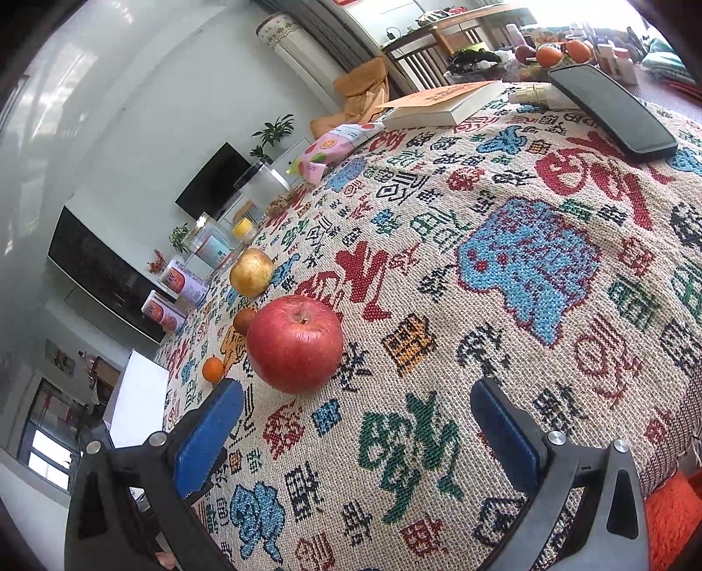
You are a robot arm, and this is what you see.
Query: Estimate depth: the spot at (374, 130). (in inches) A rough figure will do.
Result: 18 in
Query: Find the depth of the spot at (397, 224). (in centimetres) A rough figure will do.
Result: 25 cm
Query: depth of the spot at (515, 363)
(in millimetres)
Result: 117 mm
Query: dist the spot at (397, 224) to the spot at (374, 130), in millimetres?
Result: 344 mm
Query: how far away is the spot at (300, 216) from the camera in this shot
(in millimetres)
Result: 444 mm
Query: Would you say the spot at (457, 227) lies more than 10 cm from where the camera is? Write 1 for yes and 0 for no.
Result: 1
